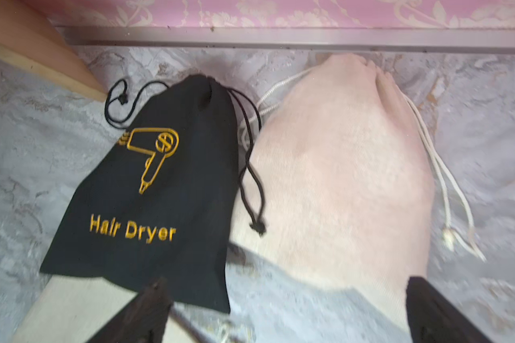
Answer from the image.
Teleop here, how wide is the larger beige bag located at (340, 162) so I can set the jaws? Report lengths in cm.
16.9 centimetres
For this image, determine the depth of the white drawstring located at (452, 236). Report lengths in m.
0.261 metres
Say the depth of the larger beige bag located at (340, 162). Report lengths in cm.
23.5 centimetres
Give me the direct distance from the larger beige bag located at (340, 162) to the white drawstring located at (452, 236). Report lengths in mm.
135 millimetres
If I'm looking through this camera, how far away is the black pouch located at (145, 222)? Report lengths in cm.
26.0 centimetres
